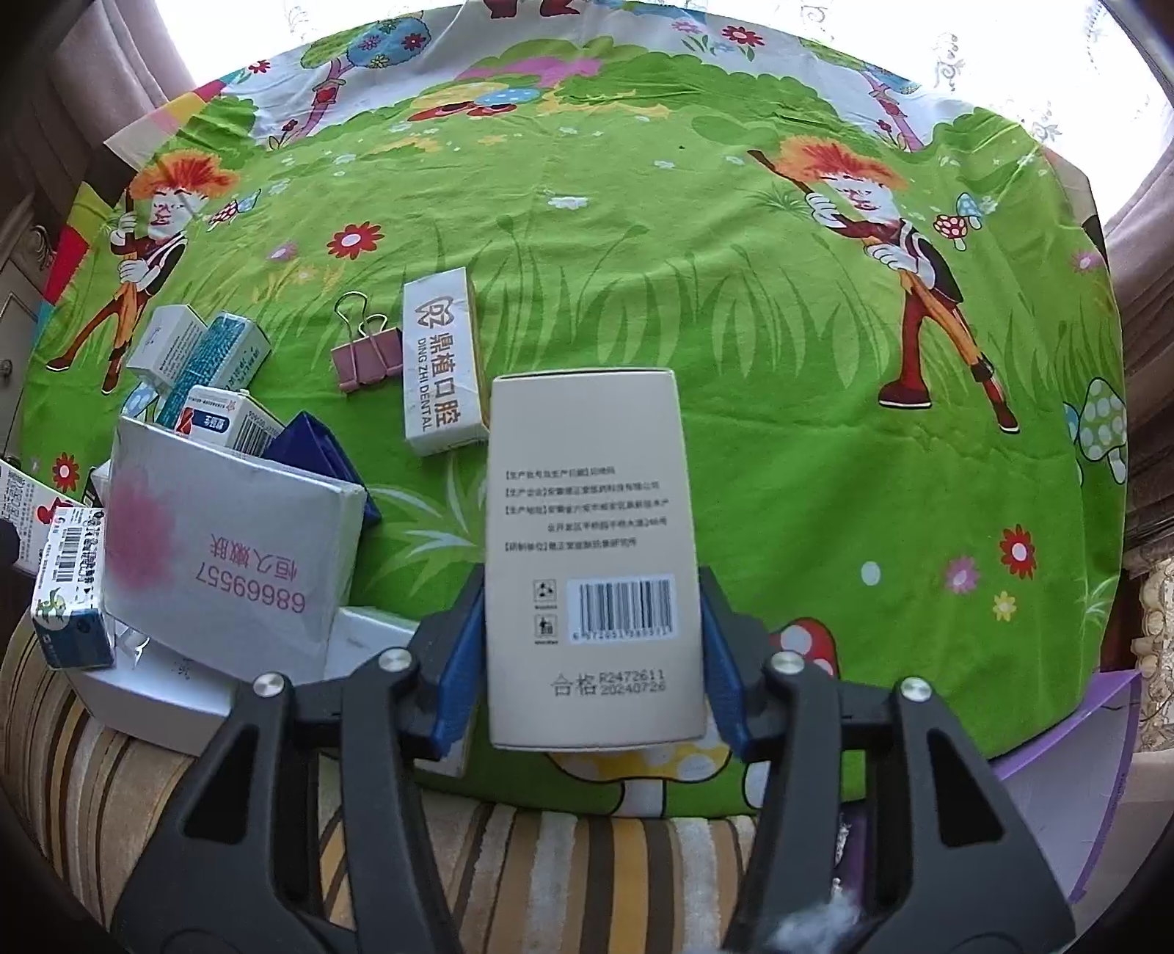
Does the narrow white box near <593, 601> fit in 1 in of space side to side? Return a boolean.

false

What's the camera depth reading for the pink binder clip?

7 in from the camera.

In terms of distance to the camera, which is greater: the narrow white box near <593, 601> or the small white carton near <446, 415>?

The small white carton sits farther back.

how far is it the pink binder clip near <373, 356> to the narrow white box near <593, 601>

approx 6 in

